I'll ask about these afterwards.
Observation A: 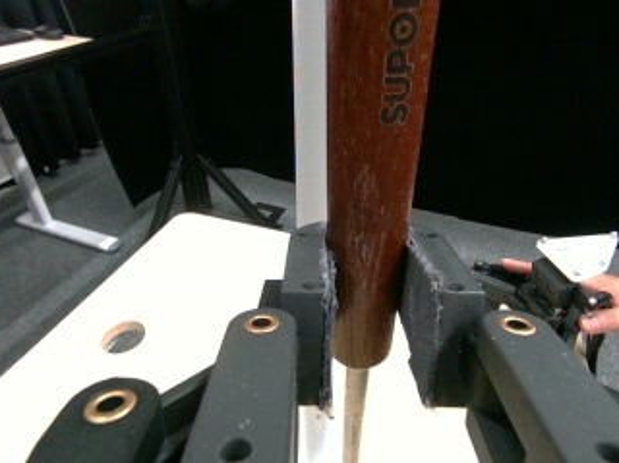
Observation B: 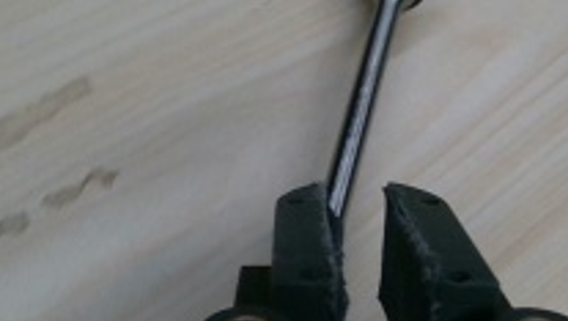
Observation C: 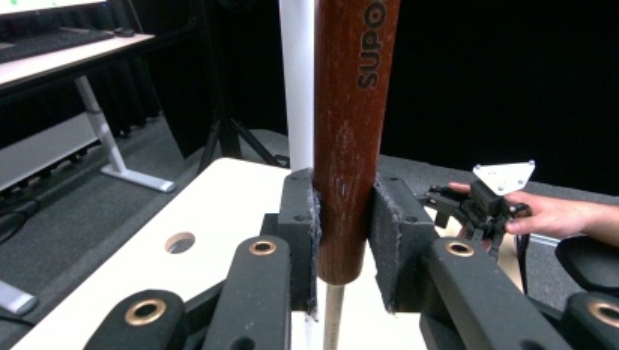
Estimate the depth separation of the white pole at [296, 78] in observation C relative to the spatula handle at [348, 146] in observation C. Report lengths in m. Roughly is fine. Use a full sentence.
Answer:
Compared with the spatula handle at [348, 146] in observation C, the white pole at [296, 78] in observation C is farther from the lens by 0.07 meters.
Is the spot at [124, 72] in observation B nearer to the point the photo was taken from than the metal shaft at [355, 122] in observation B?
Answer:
No
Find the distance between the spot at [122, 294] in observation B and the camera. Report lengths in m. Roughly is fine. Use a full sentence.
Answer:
The spot at [122, 294] in observation B lies at roughly 0.14 meters from the camera.
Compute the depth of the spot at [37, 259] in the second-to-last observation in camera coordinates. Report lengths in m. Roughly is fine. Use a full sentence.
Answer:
The camera's distance to the spot at [37, 259] in the second-to-last observation comes out to 0.15 meters.
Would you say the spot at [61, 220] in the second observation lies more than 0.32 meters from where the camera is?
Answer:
No
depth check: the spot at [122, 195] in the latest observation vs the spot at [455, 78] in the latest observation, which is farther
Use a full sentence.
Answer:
For the spot at [122, 195] in the latest observation versus the spot at [455, 78] in the latest observation, the deeper object is the spot at [122, 195] in the latest observation.
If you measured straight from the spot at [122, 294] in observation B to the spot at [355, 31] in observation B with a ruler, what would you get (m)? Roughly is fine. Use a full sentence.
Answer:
Between the spot at [122, 294] in observation B and the spot at [355, 31] in observation B, the distance is 0.10 meters.
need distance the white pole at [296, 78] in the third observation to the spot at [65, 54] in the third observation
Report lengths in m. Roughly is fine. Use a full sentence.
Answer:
The straight-line distance between the white pole at [296, 78] in the third observation and the spot at [65, 54] in the third observation is 1.41 meters.
